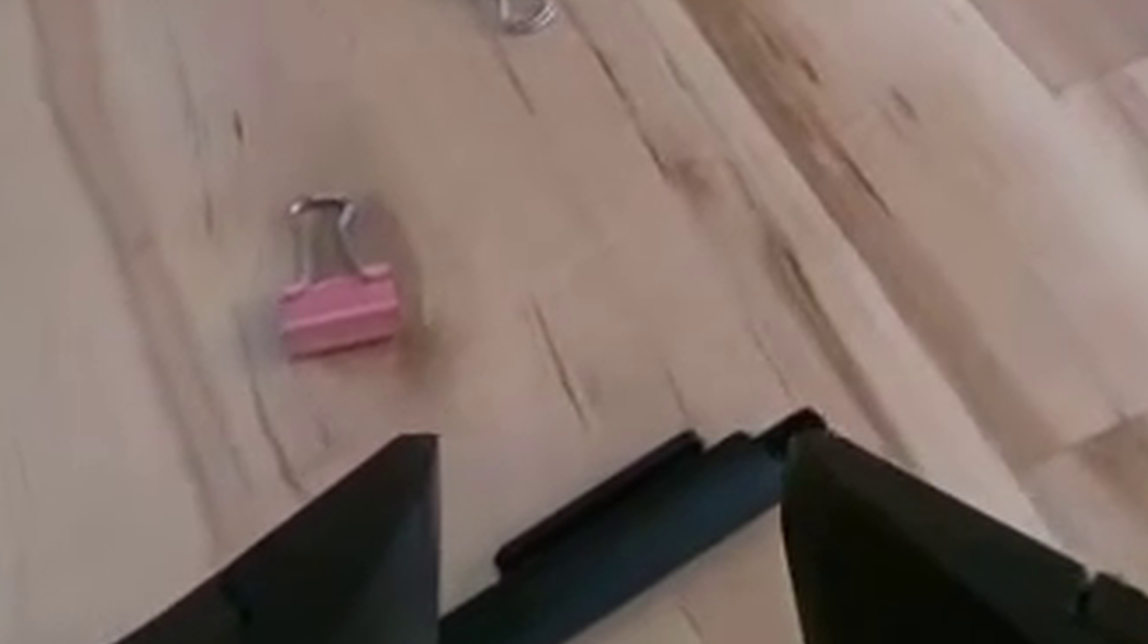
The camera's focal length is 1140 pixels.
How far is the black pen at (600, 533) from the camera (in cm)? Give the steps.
Actual size ≈ 1.3 cm
Opposite edges: (578, 498), (639, 592)
Size in the image = √((639 - 578)² + (592 - 498)²) = 112 px
Distance = focal length × actual size / size in the image = 1140 × 1.3 / 112 = 13.2 cm
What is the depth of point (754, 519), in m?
0.14
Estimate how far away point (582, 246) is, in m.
0.16
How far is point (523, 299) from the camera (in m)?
0.15
